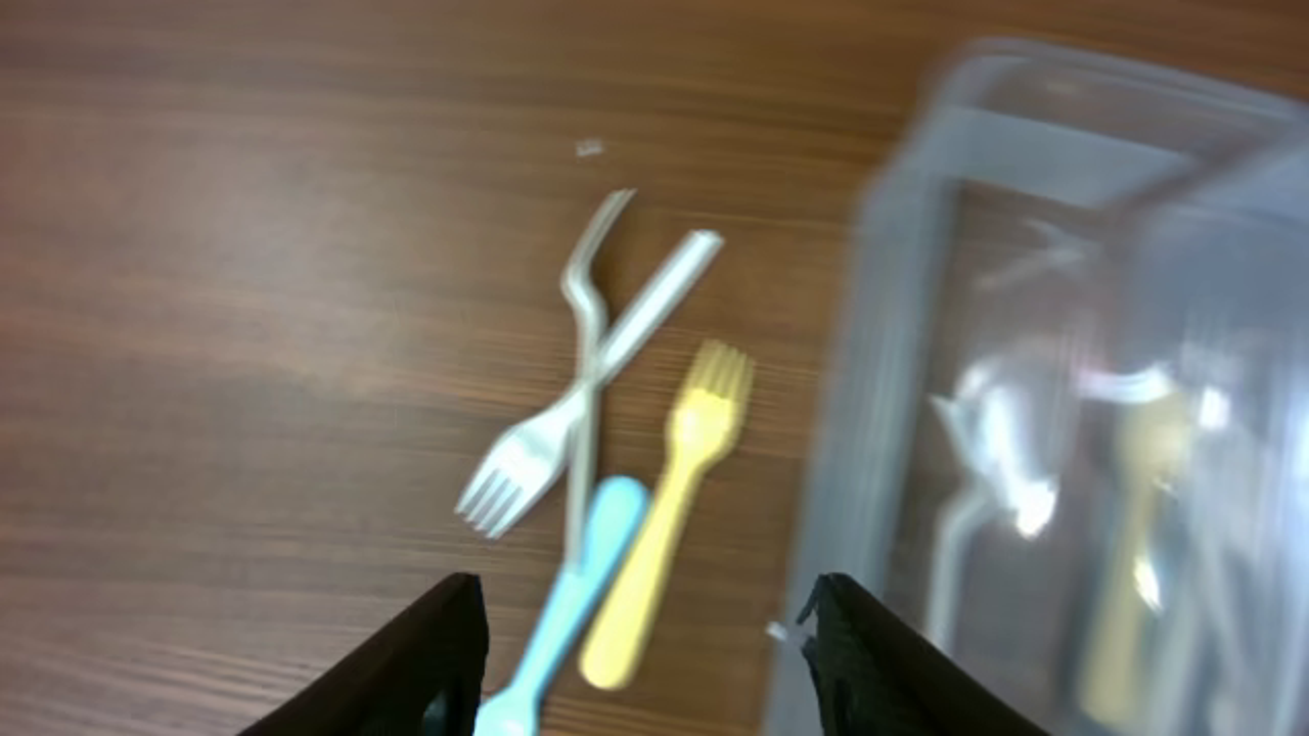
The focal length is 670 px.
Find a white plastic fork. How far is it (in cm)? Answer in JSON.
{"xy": [520, 469], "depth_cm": 28.2}
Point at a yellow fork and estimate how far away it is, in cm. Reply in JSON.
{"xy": [706, 416], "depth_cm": 29.1}
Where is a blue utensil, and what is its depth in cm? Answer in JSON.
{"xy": [606, 534], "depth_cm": 29.1}
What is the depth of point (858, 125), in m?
0.313
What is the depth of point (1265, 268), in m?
0.317
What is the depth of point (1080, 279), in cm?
31.3
